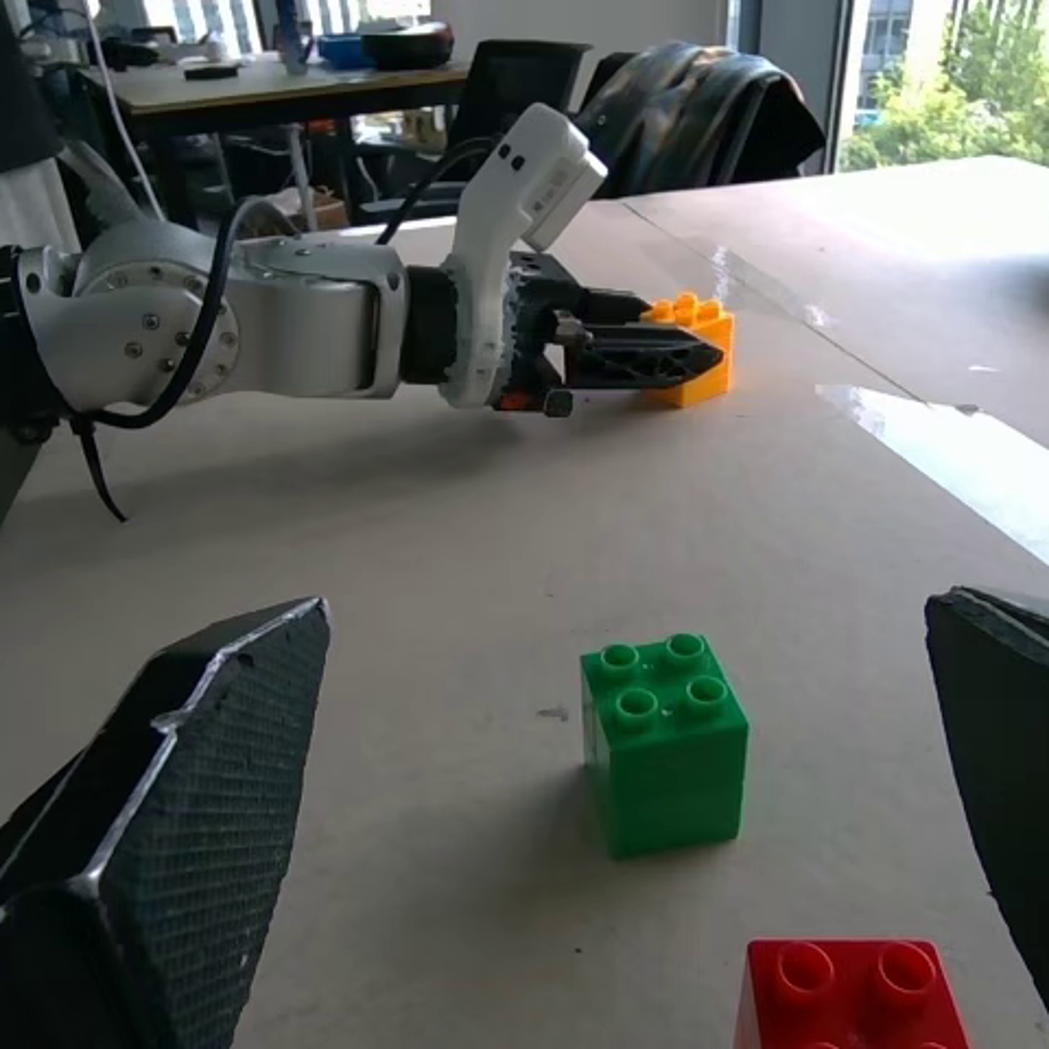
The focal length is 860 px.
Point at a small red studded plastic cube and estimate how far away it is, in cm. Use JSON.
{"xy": [816, 993], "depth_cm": 13.1}
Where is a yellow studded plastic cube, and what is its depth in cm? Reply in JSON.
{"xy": [709, 322], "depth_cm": 38.4}
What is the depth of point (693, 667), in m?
0.202
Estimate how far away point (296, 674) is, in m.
0.091
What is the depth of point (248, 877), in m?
0.077
